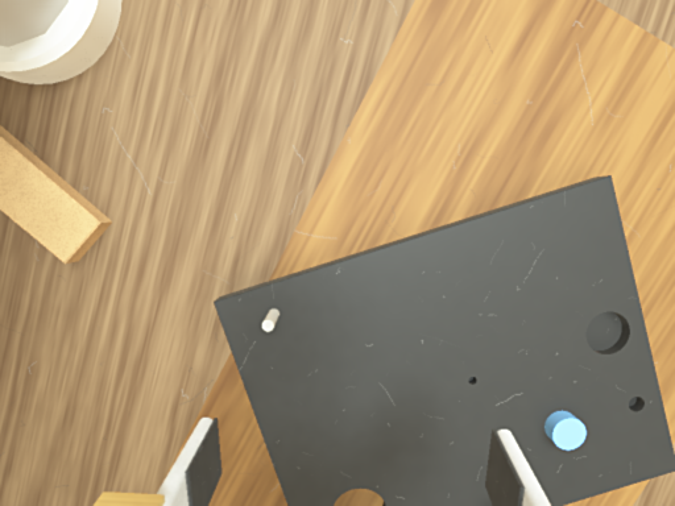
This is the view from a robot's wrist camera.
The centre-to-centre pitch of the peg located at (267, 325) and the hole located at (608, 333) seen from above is 0.179 meters.
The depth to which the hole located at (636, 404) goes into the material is 0.006 meters.
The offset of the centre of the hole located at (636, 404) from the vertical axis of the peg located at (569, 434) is 0.043 meters.
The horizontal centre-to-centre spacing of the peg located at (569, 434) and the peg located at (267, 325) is 0.169 meters.
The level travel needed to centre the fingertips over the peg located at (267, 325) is 0.042 meters.
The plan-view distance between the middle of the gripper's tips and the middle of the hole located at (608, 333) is 0.143 meters.
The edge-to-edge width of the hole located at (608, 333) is 0.024 meters.
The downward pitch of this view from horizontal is 83°.
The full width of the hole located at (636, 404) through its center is 0.009 meters.
